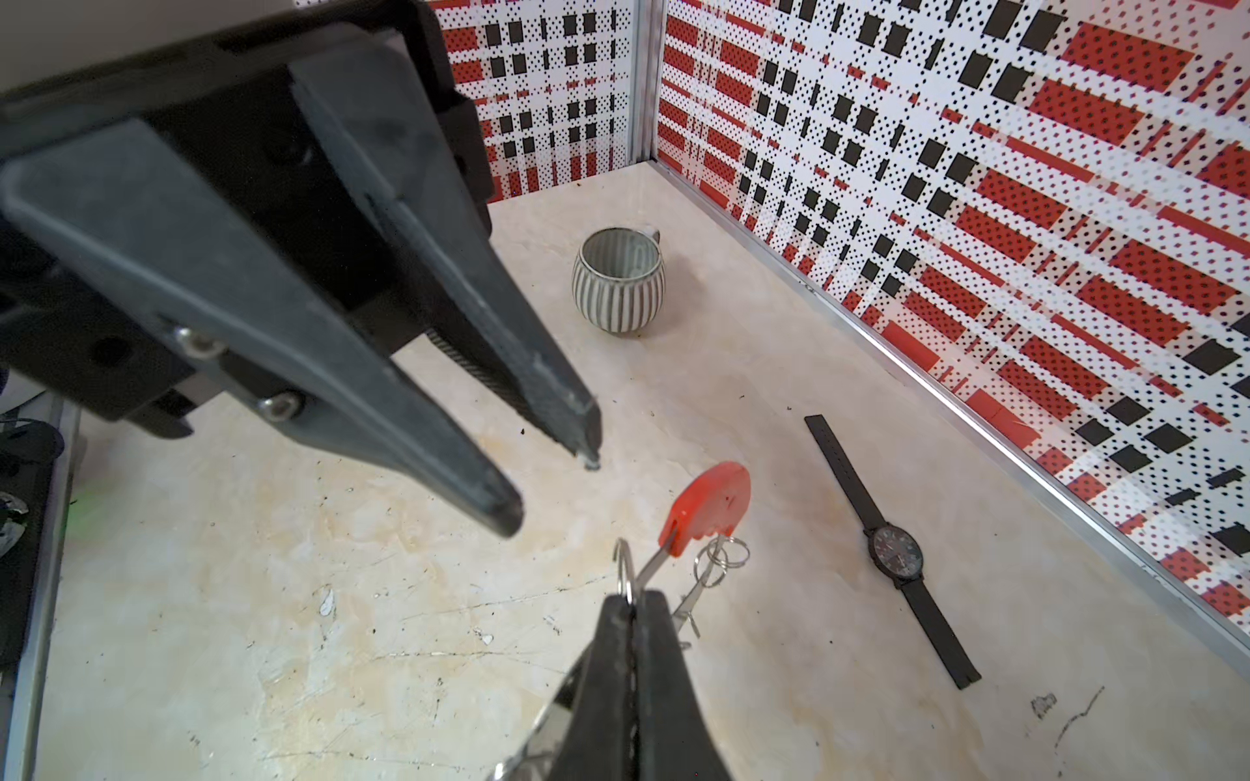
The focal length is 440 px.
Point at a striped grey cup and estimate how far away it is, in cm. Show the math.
Position in the image: (614, 288)
Opposite edges: (618, 227), (618, 332)
Apparent size = 332 - 227 = 105 px
True size ≈ 11.1 cm
Distance from the camera = focal length * true size / apparent size = 440 * 11.1 / 105 = 46.5 cm
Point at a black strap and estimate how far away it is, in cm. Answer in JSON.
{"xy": [965, 676], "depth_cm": 30.8}
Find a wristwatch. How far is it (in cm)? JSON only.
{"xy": [896, 554], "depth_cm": 35.0}
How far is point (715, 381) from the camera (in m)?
0.455
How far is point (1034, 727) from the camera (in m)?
0.293
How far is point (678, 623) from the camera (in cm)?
29.1
